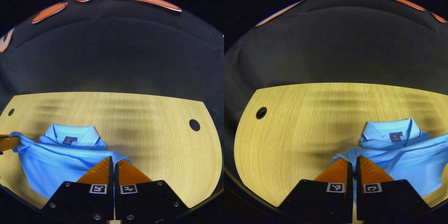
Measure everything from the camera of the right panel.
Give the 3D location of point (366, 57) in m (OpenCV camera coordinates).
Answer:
(0.076, -0.174, 0.226)

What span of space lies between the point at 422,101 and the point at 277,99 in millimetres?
541

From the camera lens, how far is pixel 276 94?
13.15 inches

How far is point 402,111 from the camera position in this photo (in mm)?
253

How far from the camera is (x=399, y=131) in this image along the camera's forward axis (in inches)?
8.41

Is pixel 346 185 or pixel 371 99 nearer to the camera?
pixel 346 185

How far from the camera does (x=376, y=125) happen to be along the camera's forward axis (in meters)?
0.23

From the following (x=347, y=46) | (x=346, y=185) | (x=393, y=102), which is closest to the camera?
(x=346, y=185)

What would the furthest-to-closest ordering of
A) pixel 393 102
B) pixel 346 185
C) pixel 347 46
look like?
pixel 393 102, pixel 347 46, pixel 346 185

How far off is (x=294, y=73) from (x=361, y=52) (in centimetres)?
22.6

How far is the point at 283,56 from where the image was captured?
0.23 metres

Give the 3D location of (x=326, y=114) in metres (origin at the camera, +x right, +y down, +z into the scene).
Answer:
(-0.026, 0.007, 0.269)

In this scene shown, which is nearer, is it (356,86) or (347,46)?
(347,46)

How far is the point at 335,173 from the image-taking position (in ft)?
0.30

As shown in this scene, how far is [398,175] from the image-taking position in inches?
5.42

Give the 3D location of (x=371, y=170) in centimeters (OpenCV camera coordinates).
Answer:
(3.7, 7.8, 9.1)

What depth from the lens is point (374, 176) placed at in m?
0.08

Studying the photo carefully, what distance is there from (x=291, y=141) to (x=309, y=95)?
16.9cm

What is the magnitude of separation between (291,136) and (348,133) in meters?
0.15

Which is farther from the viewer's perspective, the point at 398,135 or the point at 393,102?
the point at 393,102

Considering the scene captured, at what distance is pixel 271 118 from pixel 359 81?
0.32 m

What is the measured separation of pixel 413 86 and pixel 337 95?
0.29 m

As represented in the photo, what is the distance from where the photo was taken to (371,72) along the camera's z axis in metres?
0.27
